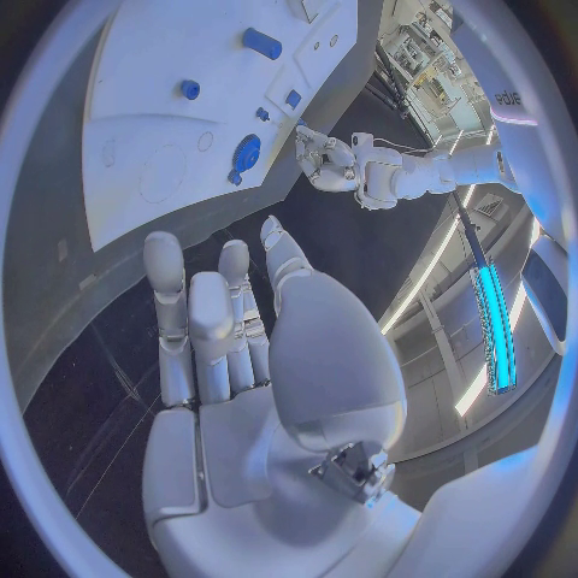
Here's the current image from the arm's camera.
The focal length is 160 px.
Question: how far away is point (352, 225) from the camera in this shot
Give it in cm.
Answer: Point (352, 225) sits about 104.6 cm away.

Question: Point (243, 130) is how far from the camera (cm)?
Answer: Looks like 20.2 cm.

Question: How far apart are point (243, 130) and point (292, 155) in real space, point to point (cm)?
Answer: They're about 30.5 cm apart.

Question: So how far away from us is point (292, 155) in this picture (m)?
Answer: The depth is 0.455 m.

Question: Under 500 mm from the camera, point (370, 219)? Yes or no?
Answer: no

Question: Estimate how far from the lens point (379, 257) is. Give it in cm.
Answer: Maybe 107.0 cm.

